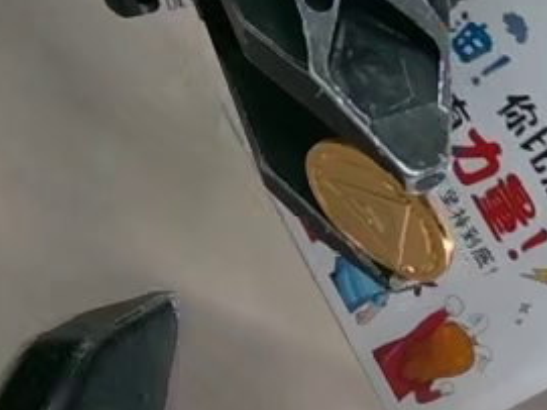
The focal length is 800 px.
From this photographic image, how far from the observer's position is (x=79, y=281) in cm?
23.7

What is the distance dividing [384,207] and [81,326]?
0.04 m

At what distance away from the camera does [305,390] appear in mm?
272

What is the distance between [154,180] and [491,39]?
123 mm

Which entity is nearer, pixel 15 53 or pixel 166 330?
pixel 166 330

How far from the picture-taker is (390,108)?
0.10 meters

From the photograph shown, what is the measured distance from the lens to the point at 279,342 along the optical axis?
0.28 meters

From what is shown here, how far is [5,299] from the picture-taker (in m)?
0.22

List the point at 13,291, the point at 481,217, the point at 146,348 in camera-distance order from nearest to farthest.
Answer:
1. the point at 146,348
2. the point at 13,291
3. the point at 481,217

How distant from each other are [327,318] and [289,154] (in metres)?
0.19

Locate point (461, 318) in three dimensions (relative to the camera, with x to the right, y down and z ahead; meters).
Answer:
(0.065, 0.040, 0.272)

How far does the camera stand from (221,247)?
0.28m

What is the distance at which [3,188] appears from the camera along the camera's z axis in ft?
0.78

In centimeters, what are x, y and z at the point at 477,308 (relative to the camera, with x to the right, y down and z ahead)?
(7.0, 3.6, 26.9)

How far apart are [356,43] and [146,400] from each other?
50 mm

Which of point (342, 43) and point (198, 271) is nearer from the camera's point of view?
point (342, 43)

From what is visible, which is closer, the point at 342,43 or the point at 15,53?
the point at 342,43

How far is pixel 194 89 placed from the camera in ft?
1.08

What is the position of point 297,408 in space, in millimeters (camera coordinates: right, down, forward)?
(8, 68, 264)

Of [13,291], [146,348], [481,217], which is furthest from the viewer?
[481,217]

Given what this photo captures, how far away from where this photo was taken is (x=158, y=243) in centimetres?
26.7

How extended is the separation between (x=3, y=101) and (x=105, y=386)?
195 millimetres

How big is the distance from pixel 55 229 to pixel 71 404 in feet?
0.58
